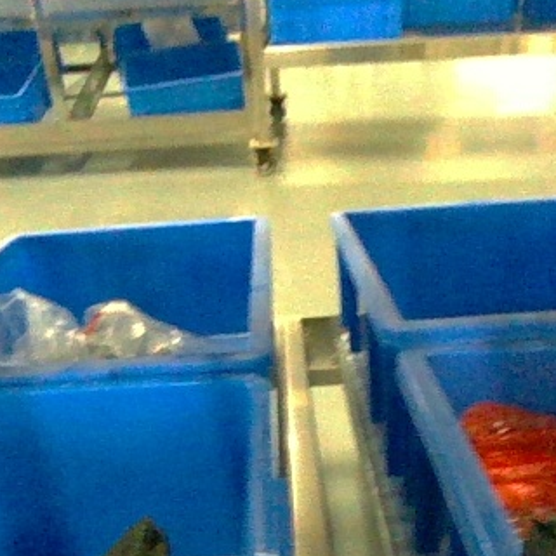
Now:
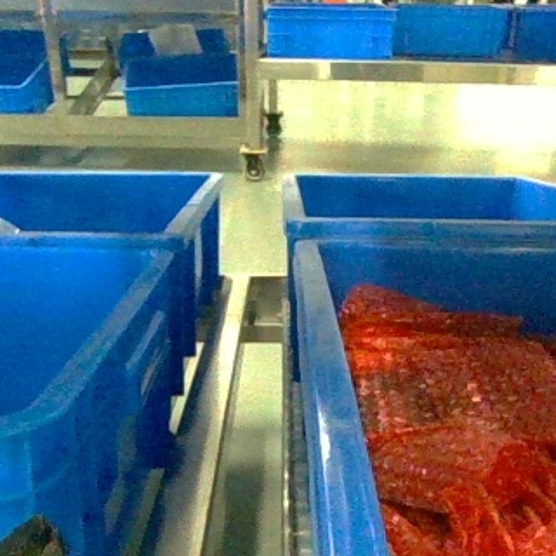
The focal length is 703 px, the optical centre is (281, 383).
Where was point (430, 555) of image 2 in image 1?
out of view
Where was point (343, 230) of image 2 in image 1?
[449, 336]
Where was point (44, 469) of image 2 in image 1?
out of view
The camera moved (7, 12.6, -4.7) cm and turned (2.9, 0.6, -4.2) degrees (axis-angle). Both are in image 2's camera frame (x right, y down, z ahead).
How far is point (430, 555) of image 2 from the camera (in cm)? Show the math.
In image 1: out of view, so can't triangulate
Estimated depth ≈ 31.9 cm
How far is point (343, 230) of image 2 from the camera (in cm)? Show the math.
In image 1: (449, 336)
Lens distortion: small
Without the rotation = (449, 336) rotated by (-2.9, -0.6, 4.2) degrees = (443, 384)
Parallax in y = 384 - 230 = 154 px
Pixels from centre = 384 - 383 = 1 px
Depth = (focal length * move down - pixels from centre * move ahead) / parallax = (703 * 12.6 - 1 * (-4.7)) / 154 = (8857.8 - (-4.7)) / 154 = 8862.5 / 154 = 57.5 cm
